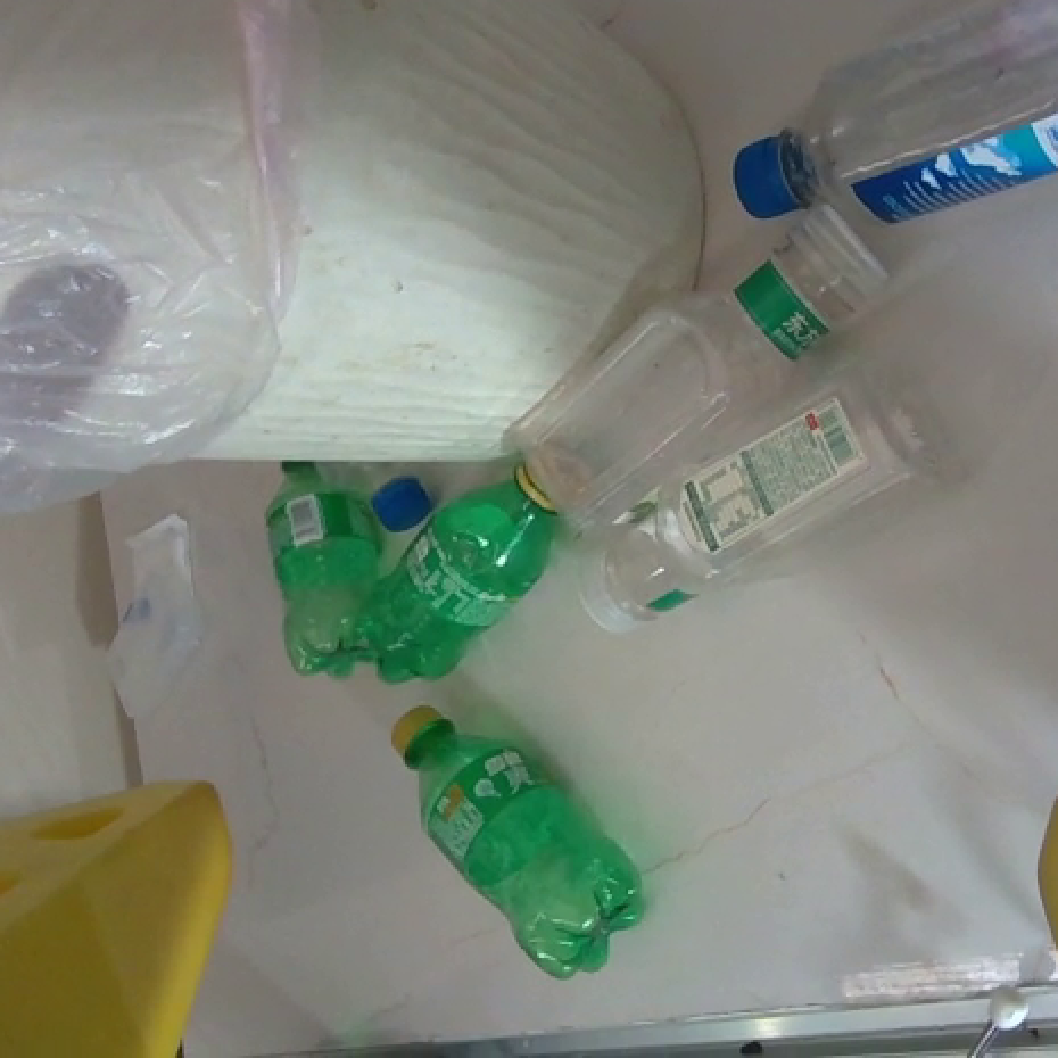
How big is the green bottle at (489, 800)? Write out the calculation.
Actual size ≈ 15.8 cm
Endpoints: (414, 710), (609, 944)
Apparent size = √((609 - 414)² + (944 - 710)²) = 305 px
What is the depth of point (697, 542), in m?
0.343
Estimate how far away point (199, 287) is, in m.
0.231
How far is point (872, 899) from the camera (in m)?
0.356
